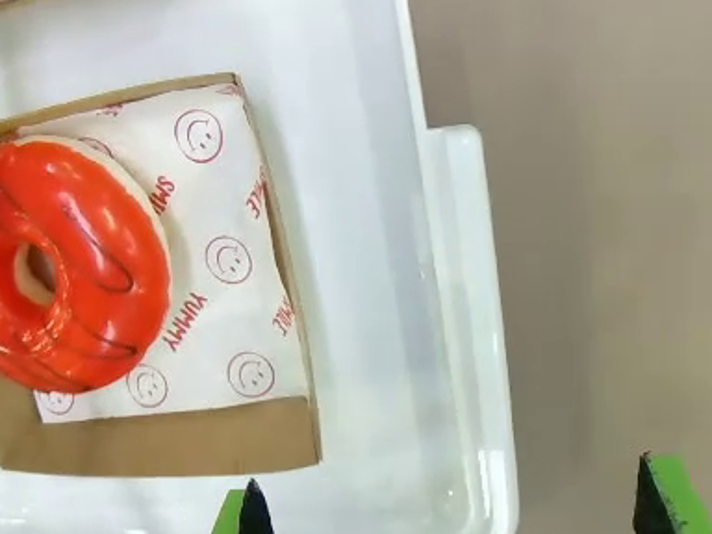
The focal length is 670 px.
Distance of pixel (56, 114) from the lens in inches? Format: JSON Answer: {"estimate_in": 7.8}
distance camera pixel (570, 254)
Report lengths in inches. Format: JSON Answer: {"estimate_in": 8.9}
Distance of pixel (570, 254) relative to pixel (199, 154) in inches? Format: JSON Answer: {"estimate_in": 5.2}
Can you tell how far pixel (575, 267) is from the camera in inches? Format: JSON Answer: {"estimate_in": 9.0}
